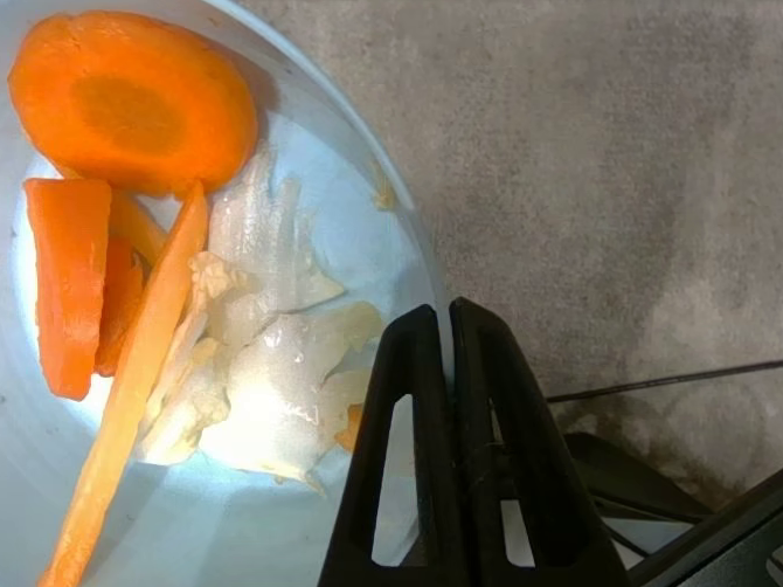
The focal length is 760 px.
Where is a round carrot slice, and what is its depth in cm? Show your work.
Pixel: (133, 105)
Edge pixels: (14, 64), (255, 140)
Apparent span = √((255 - 14)² + (140 - 64)²) = 253 px
Physical span ≈ 4.0 cm
Distance from the camera = focal length × physical span / apparent span = 760 × 4.0 / 253 = 12.0 cm
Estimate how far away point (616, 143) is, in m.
0.66
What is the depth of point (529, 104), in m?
0.66
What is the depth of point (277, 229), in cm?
14.2
